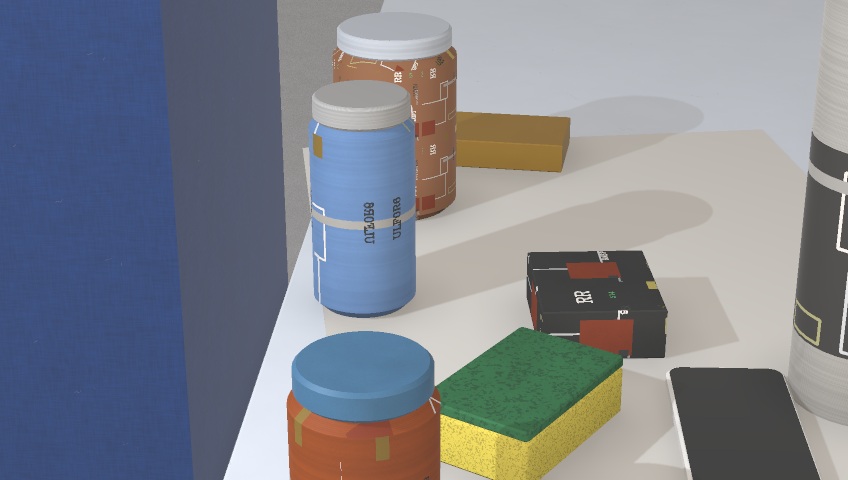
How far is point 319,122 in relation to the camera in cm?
94.5

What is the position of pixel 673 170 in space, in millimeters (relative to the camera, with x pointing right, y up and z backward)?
(196, 55, -1230)

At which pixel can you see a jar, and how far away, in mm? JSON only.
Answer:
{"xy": [363, 197], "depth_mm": 948}

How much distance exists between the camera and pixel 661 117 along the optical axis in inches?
53.25

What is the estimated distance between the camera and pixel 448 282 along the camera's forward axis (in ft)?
3.396

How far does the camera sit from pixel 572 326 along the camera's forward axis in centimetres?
92.3

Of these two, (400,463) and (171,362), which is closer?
(400,463)

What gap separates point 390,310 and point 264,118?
155.9cm

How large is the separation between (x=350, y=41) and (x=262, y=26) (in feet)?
4.609

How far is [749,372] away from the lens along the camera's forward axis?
899mm

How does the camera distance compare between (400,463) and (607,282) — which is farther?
(607,282)

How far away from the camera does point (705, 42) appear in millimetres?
1571

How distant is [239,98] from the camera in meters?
2.274

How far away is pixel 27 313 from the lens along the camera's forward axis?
192.0cm

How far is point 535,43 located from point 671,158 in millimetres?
351

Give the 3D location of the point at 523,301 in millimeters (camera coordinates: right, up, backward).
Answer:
(64, -40, -1008)

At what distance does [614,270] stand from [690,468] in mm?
199

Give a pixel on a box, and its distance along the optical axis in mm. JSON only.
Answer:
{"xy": [512, 141], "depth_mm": 1226}
